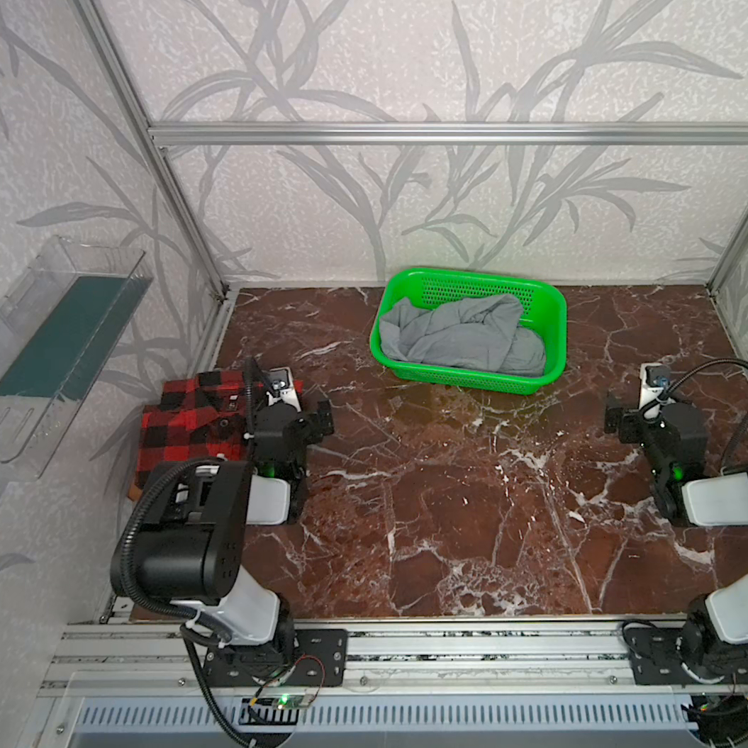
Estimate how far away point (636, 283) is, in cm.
127.8
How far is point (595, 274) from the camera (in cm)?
129.1
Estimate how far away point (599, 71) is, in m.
0.913
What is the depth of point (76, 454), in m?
0.819
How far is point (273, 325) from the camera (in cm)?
117.7
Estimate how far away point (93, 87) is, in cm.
85.3
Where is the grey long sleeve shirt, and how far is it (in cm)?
(483, 333), 109.2 cm
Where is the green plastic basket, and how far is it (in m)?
(476, 332), 1.093 m
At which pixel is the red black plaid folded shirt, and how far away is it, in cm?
(204, 415), 91.6 cm
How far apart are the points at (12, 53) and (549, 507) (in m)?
1.036
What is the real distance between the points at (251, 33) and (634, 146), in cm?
72.4
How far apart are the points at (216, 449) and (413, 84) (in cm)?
71.8
